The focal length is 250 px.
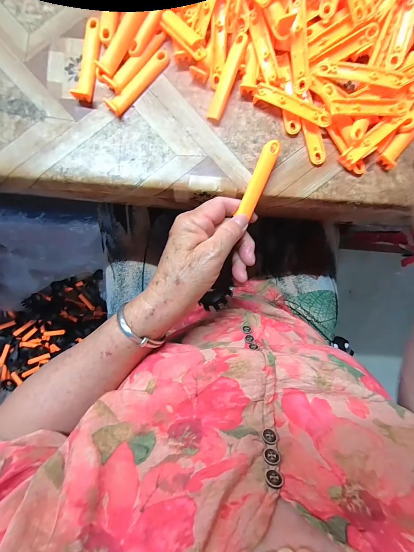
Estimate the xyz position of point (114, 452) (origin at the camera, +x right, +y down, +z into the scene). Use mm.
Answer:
(-65, 125, 176)

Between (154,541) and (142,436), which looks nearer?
(154,541)

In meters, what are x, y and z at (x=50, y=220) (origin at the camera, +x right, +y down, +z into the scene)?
(-0.334, -0.118, 0.530)

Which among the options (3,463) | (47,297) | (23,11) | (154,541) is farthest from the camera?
(47,297)

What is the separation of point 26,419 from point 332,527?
0.248 meters

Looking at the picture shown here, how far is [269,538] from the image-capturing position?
0.135 metres

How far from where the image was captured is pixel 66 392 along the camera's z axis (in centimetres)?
22.3

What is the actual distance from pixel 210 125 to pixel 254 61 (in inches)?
2.82

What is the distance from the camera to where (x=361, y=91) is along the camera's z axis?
23.5 centimetres

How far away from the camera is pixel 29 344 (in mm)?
886

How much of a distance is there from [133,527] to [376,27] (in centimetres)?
43.6

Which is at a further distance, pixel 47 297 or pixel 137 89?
pixel 47 297

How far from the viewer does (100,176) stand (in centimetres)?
24.5

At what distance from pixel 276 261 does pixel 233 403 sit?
27.7cm

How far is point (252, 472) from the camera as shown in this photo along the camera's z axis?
165mm

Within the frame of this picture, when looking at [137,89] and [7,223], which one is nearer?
[137,89]

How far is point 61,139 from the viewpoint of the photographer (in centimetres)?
24.2

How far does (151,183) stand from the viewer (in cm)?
24.8

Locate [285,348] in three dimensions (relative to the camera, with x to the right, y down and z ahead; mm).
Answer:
(87, 80, 273)

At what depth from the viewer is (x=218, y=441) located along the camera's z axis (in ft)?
0.603

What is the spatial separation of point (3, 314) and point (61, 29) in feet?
3.155

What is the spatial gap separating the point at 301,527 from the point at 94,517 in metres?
0.120

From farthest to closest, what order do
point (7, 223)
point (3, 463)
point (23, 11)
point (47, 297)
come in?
point (47, 297) > point (7, 223) > point (23, 11) > point (3, 463)
